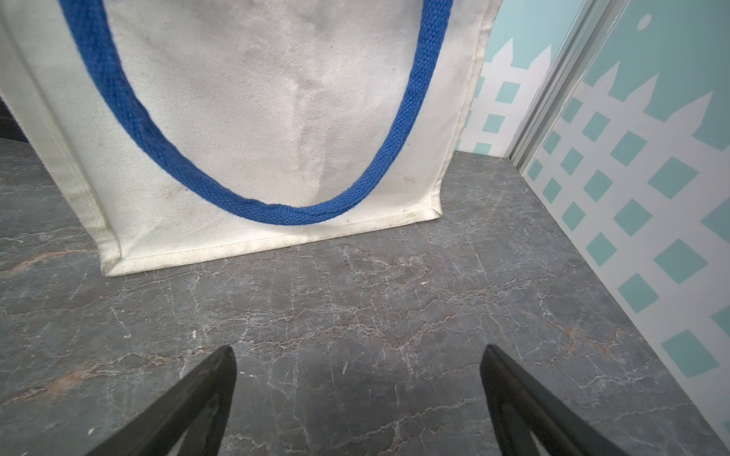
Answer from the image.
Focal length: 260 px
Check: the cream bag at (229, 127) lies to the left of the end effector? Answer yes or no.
yes
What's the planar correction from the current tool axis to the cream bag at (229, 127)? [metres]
left 0.09 metres, then up 0.06 metres
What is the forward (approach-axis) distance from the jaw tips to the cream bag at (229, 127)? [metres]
0.11 metres
